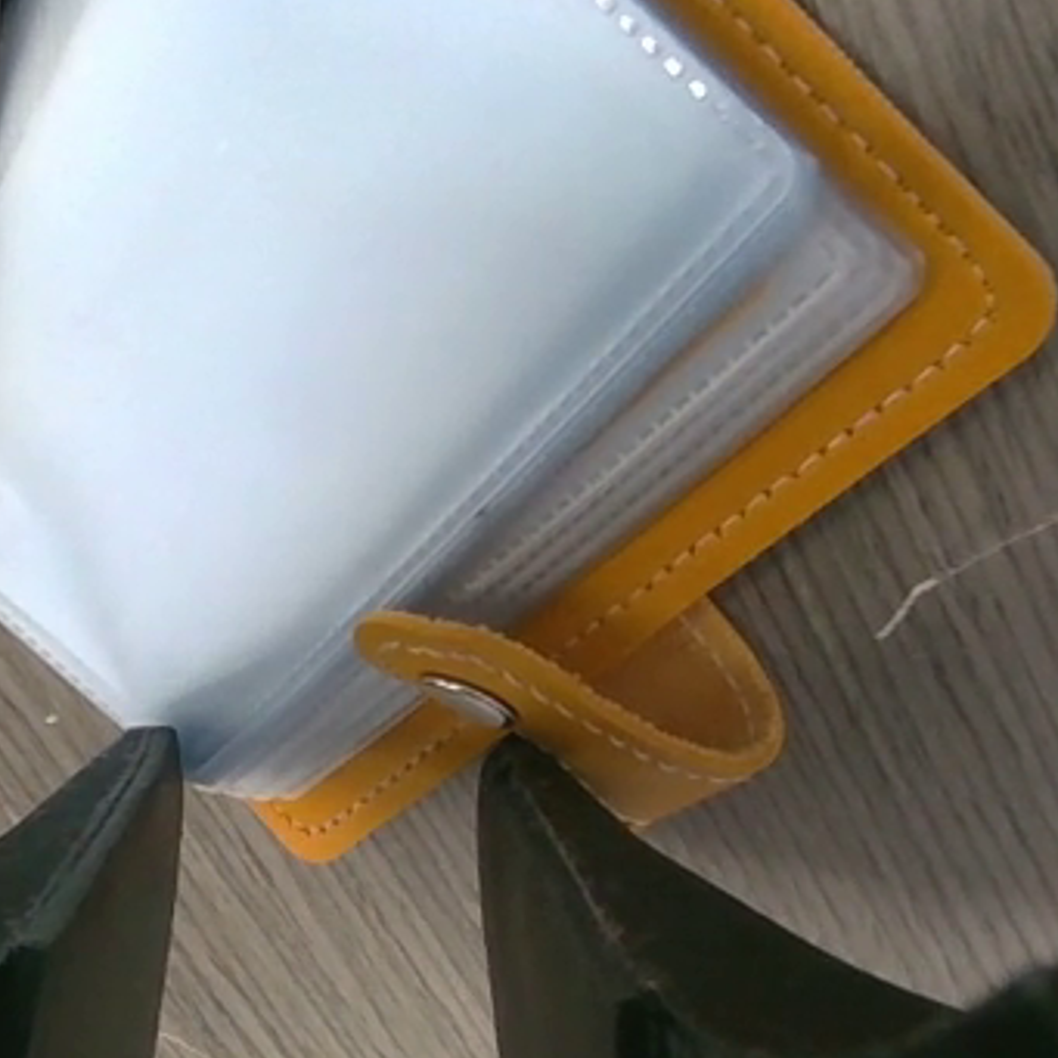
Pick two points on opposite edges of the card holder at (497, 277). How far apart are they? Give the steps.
Physical size ≈ 7.9 cm
Edge pixels: (3, 50), (768, 541)
Apparent size = √((768 - 3)² + (541 - 50)²) = 909 px
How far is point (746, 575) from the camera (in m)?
0.126
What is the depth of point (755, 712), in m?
0.126
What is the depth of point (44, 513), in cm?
13.3
